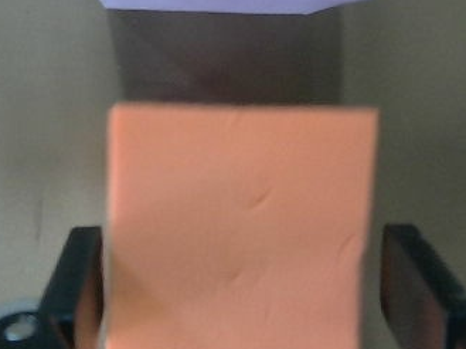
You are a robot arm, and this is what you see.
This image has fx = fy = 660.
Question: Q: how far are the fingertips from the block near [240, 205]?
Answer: The Euclidean distance from the gripper fingertips to the block near [240, 205] is 2.2 centimeters.

